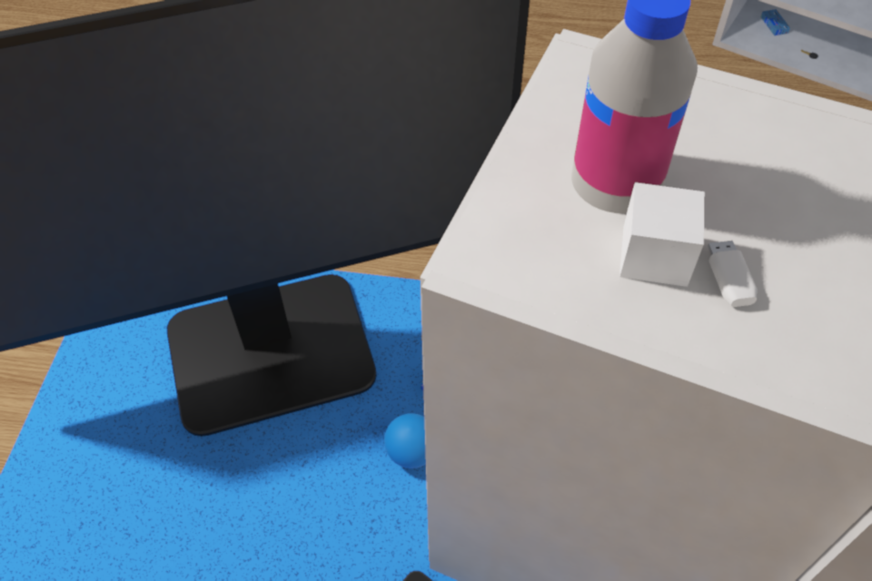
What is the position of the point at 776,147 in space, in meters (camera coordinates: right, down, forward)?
(0.213, -0.089, 0.554)

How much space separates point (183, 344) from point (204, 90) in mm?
401

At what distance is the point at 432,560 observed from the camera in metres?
0.853

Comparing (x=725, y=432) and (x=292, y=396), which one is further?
(x=292, y=396)

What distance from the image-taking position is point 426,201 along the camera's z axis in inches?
34.96

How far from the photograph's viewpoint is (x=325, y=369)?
998 millimetres

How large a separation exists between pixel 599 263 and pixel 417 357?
53.8cm

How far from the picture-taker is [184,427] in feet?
3.144

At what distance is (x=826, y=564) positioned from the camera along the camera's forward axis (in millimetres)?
529

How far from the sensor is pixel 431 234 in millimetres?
933

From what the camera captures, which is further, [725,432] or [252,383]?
[252,383]

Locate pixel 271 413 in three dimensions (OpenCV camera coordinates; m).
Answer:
(-0.180, 0.134, 0.966)

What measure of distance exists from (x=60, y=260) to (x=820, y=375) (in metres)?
0.640

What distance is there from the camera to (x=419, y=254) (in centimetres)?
192.9

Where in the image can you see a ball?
[406, 440]

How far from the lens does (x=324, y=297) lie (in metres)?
1.056

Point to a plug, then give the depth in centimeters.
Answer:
[732,273], 48.4 centimeters

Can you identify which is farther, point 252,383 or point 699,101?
point 252,383

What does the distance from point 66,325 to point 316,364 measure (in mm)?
268
